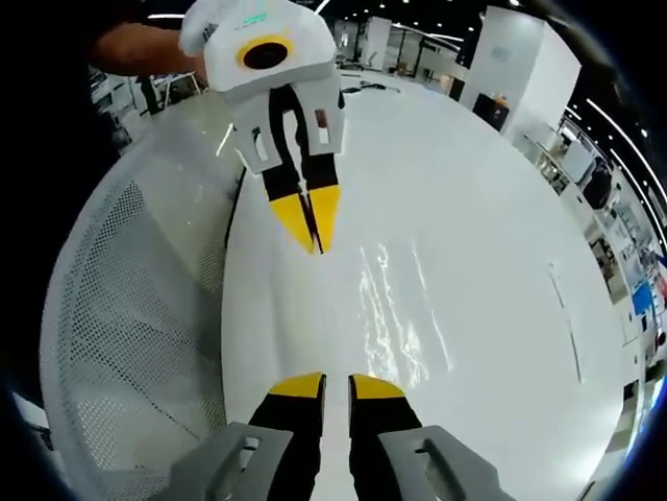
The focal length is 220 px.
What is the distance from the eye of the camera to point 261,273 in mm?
238

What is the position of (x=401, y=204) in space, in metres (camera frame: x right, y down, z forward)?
(0.106, -0.101, 0.325)

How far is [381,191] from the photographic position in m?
0.333

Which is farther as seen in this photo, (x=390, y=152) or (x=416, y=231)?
(x=390, y=152)

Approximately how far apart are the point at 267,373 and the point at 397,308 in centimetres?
15.3

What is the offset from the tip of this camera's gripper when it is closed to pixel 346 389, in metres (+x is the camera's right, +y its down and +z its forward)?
(0.000, 0.060, 0.060)

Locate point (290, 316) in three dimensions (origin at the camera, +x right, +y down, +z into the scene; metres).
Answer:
(-0.045, 0.049, 0.218)

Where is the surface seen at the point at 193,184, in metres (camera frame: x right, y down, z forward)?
(-0.196, -0.117, 0.246)

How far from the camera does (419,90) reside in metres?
0.948

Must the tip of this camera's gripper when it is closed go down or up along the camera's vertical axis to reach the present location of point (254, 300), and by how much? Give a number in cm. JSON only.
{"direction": "up", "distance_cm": 2.2}

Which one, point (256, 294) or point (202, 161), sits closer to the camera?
point (256, 294)

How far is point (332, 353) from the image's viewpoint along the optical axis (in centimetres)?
20.5

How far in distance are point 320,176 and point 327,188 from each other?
0.010 m

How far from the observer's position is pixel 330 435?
163 millimetres

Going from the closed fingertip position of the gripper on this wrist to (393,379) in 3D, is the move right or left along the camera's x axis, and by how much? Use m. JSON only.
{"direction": "right", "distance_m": 0.048}

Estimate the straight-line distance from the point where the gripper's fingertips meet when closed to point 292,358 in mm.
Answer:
92

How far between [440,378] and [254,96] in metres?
0.303

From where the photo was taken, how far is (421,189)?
1.160ft

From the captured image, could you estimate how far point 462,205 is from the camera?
35.2 cm

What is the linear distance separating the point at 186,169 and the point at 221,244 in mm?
124

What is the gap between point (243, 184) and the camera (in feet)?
1.017

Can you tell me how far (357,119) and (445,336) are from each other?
1.795 feet

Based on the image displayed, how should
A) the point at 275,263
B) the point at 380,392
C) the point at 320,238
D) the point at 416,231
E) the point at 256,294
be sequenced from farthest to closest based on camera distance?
1. the point at 416,231
2. the point at 275,263
3. the point at 256,294
4. the point at 320,238
5. the point at 380,392

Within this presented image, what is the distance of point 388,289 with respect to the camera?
24.6 cm

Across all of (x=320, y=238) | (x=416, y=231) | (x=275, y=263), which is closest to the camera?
(x=320, y=238)

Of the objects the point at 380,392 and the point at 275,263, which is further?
the point at 275,263

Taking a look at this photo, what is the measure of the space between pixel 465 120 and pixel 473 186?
70.9cm
